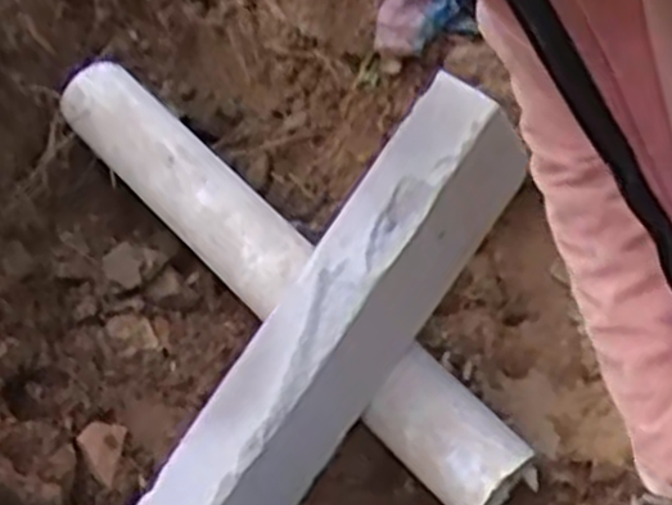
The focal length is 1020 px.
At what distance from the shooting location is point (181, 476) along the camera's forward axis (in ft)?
3.43

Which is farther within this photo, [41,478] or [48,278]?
[48,278]

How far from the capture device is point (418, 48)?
129.5 centimetres

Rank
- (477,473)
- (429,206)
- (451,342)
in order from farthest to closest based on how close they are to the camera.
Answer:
(451,342) → (477,473) → (429,206)

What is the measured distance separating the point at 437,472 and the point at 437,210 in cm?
30.6

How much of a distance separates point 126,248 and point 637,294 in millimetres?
1032

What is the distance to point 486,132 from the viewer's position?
1.03m

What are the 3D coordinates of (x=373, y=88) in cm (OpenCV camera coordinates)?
(5.0, -21.9, 137.0)

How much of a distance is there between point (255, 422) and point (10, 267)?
0.51 meters

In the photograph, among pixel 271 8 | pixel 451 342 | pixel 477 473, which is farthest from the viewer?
pixel 271 8

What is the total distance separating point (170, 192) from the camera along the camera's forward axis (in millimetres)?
1391

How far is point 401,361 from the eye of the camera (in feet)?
3.96

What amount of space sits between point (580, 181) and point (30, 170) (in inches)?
43.46

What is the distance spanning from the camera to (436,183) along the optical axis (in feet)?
3.35

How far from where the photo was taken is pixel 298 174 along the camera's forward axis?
4.856ft

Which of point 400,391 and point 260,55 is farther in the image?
point 260,55

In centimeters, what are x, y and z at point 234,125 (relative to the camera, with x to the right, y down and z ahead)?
(-15.6, -19.5, 157.2)

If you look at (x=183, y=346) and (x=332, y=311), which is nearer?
(x=332, y=311)

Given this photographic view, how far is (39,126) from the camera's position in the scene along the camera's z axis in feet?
4.95

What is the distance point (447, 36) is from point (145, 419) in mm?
628

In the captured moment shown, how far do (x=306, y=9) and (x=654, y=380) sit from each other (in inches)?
42.73

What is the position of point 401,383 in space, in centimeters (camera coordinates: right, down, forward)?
(7.8, 15.7, 121.0)

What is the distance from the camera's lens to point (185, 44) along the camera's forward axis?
1.66 meters
